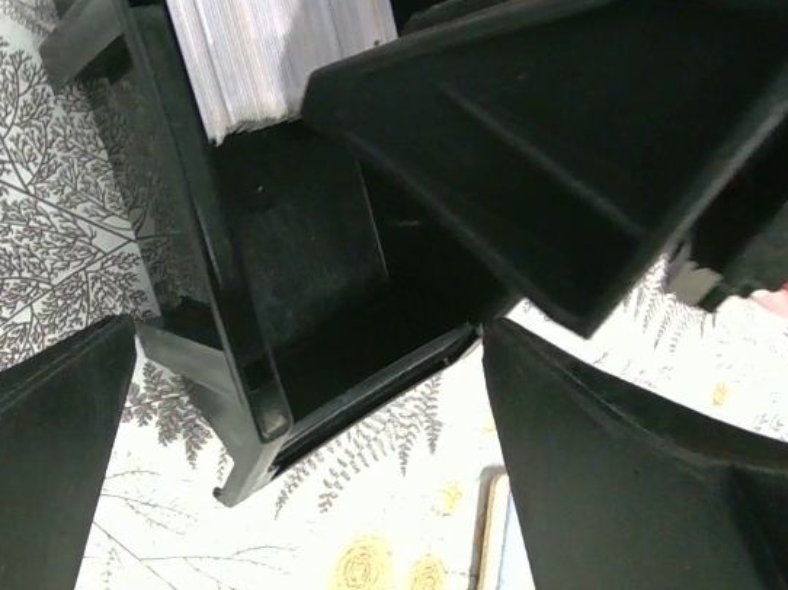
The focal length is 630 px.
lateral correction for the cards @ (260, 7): left
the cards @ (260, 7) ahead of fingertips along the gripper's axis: 5.4cm
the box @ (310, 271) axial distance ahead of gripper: 7.0cm
